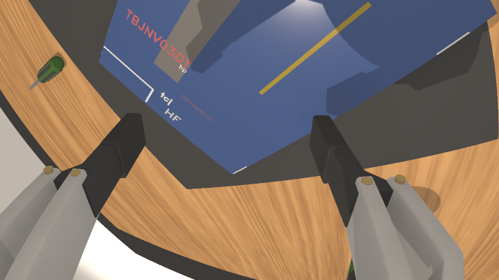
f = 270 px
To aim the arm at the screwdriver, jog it twenty-two centimetres left and one centimetre up.
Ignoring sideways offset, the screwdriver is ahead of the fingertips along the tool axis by twelve centimetres.
